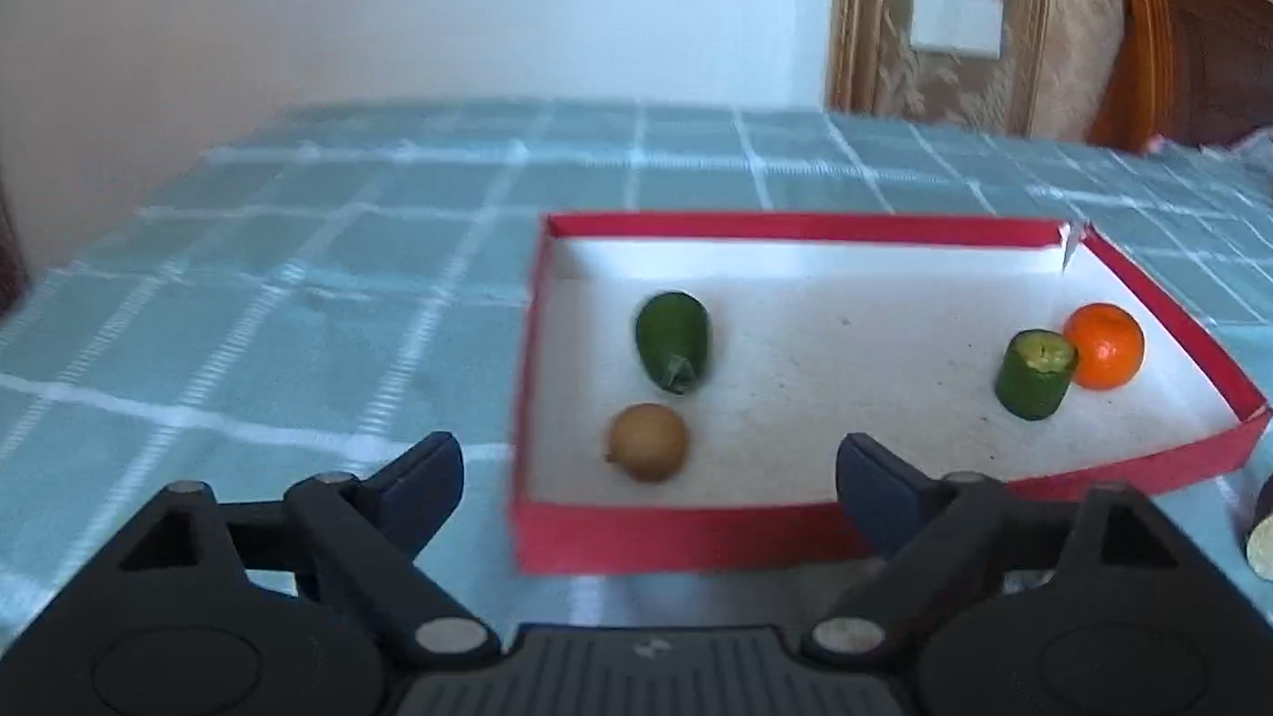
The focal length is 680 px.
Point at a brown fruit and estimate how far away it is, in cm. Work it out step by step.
Location: (646, 441)
Opposite edges: (606, 440), (688, 444)
Span in pixels = √((688 - 606)² + (444 - 440)²) = 82 px
True span ≈ 2.6 cm
Distance = focal length · true span / span in pixels = 680 · 2.6 / 82 = 21.6 cm
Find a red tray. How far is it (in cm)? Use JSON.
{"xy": [669, 534], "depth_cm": 17.3}
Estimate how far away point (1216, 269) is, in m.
0.390
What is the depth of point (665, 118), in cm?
59.9
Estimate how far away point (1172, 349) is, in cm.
26.7
